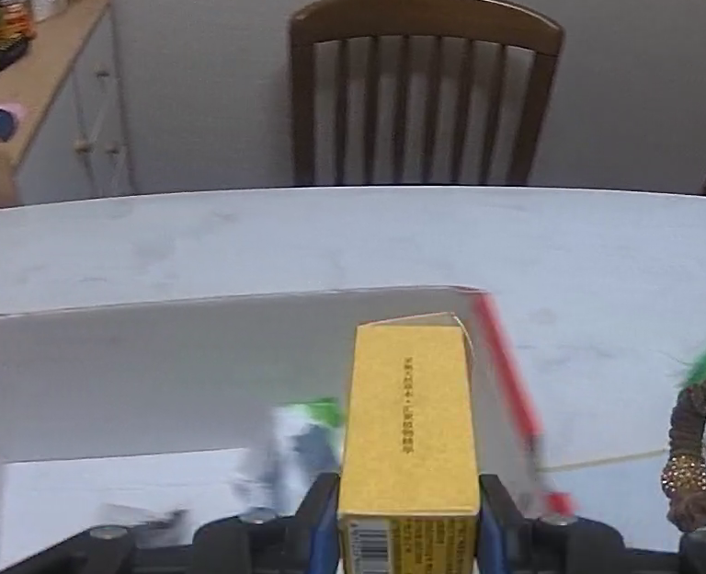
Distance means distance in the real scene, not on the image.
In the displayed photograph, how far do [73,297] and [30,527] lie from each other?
17.9 cm

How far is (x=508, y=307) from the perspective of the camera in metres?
0.451

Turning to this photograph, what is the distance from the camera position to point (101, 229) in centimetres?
50.0

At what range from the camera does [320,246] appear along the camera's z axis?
1.623ft

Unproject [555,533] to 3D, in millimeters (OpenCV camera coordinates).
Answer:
(30, 37, 95)

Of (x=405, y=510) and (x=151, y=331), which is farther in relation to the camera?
(x=151, y=331)

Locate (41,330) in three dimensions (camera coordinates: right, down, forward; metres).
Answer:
(-0.142, 0.018, 0.286)

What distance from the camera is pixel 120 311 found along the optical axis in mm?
289

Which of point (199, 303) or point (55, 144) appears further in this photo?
point (55, 144)

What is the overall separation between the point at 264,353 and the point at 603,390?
0.704 ft

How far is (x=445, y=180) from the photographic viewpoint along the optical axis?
45.29 inches

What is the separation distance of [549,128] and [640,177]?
259 mm

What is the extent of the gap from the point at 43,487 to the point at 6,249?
229 mm

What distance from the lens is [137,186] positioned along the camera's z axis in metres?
1.156

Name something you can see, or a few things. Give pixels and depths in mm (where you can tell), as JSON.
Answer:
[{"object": "wooden chair", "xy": [422, 88], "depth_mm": 1064}, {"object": "yellow carton", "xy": [412, 437]}]

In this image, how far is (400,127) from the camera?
1.075 metres

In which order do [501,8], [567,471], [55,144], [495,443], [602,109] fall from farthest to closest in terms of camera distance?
[602,109]
[501,8]
[55,144]
[567,471]
[495,443]

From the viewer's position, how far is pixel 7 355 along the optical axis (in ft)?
0.949
